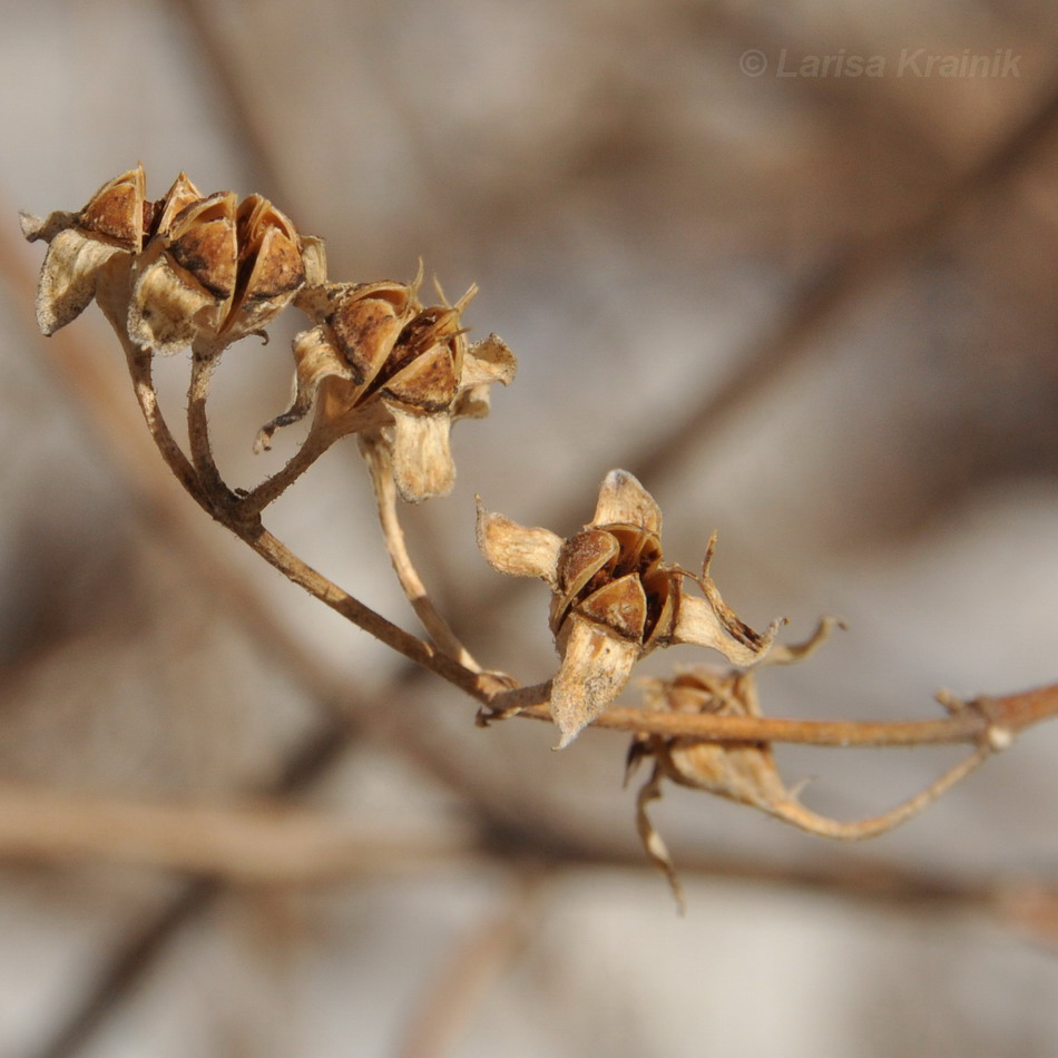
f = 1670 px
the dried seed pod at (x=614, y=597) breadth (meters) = 0.014
